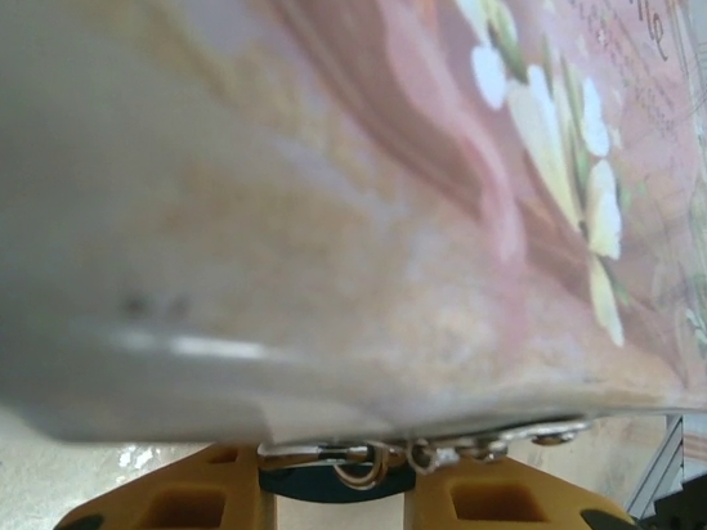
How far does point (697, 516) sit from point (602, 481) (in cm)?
28.5

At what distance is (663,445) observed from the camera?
0.553 meters

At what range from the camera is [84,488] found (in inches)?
4.72

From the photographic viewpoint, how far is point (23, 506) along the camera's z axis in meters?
0.110

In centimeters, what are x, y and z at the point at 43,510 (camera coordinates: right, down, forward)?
(-7.3, 5.8, 11.3)

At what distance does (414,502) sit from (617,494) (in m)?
0.459

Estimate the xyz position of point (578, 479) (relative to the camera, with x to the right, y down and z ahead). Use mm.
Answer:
(165, 157, 370)

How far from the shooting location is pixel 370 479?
72 mm

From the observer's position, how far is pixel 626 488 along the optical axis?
0.456 meters

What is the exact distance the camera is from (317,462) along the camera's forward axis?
74 mm

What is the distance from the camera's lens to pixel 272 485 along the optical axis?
7.1 centimetres

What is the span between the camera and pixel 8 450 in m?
0.108

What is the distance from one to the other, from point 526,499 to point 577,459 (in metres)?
0.351

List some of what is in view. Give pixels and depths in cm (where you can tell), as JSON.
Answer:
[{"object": "tiny blue-green padlock", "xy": [330, 484], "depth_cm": 7.1}, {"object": "pink tin", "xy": [311, 157]}]
